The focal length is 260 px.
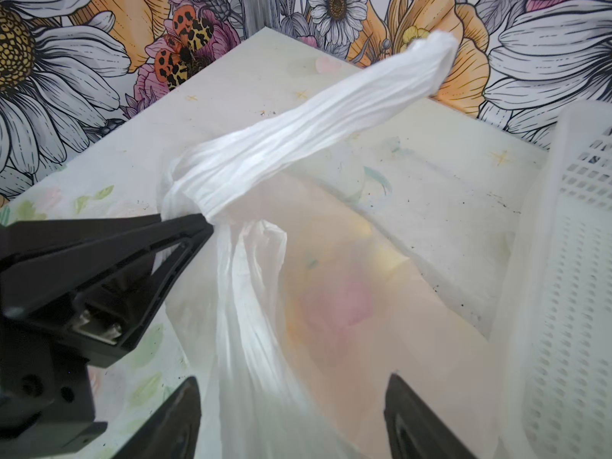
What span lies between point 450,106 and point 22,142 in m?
0.704

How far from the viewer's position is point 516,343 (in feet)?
0.583

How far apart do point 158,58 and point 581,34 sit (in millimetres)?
628

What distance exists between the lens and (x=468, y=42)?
1.343 feet

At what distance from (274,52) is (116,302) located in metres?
0.553

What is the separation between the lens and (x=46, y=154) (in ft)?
1.349

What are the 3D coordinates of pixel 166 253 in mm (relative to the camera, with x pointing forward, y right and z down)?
(133, -75, 12)

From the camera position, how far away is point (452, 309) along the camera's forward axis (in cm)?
29.0

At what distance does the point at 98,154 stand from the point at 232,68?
11.10 inches

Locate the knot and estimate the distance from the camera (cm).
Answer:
[187,186], 12.1 cm

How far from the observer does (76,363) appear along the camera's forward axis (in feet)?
0.343

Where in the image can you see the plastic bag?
[350, 337]

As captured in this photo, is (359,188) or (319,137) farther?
(359,188)

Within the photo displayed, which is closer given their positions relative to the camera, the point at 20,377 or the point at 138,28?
the point at 20,377

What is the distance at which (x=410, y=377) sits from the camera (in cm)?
24.2

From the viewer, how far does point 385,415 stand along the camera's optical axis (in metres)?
0.090

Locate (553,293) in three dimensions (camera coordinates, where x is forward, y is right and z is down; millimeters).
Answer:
(294, 270, 66)

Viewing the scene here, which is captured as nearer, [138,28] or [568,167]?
[568,167]

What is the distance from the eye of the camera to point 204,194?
12.3 cm
